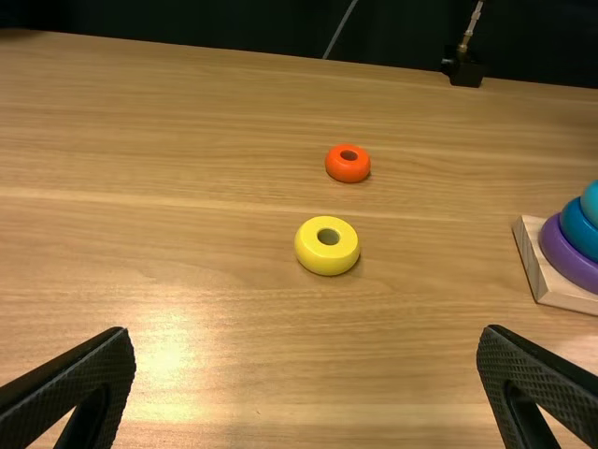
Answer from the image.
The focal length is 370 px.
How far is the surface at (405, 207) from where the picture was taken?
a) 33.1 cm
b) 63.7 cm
a
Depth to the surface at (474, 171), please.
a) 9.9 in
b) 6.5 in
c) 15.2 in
c
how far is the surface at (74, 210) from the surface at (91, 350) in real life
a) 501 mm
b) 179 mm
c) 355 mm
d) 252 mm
d
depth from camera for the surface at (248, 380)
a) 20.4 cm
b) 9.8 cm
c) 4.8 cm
a
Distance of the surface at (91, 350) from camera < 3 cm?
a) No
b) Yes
a
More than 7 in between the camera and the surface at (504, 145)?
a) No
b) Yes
b
